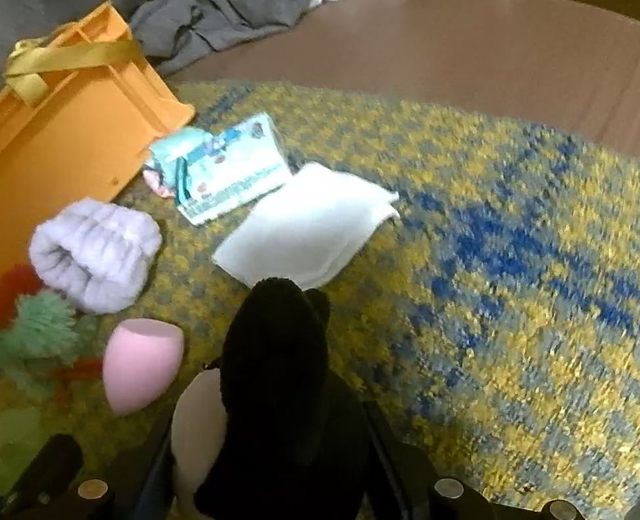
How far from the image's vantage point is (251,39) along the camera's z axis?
0.44 m

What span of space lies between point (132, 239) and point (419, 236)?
0.16 meters

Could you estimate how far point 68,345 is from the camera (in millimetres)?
197

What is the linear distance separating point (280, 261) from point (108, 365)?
0.10 meters

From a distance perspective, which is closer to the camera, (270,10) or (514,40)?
(514,40)

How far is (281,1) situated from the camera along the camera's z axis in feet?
1.32

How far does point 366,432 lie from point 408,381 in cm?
6.1

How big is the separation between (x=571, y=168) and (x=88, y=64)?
0.32m

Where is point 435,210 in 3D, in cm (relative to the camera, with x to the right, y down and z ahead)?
(5.6, -2.5, 19.0)

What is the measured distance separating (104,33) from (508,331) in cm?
32.7

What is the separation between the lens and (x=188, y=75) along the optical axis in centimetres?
45.9

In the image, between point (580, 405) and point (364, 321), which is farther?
point (364, 321)

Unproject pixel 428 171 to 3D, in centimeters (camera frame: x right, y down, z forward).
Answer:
(5.7, -4.7, 20.5)

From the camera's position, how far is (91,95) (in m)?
0.27

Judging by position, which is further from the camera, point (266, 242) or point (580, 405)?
point (266, 242)

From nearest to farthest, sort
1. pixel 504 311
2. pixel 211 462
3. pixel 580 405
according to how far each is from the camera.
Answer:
1. pixel 211 462
2. pixel 580 405
3. pixel 504 311

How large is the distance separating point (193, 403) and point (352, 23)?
0.41m

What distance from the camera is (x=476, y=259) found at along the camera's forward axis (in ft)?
0.55

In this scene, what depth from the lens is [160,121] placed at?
0.32m

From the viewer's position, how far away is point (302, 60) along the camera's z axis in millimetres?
354

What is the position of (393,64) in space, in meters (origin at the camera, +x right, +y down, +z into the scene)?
(0.062, -0.156, 0.293)

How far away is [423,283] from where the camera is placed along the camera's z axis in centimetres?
17.0

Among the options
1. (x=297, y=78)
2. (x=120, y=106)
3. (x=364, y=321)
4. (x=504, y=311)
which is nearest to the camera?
(x=504, y=311)
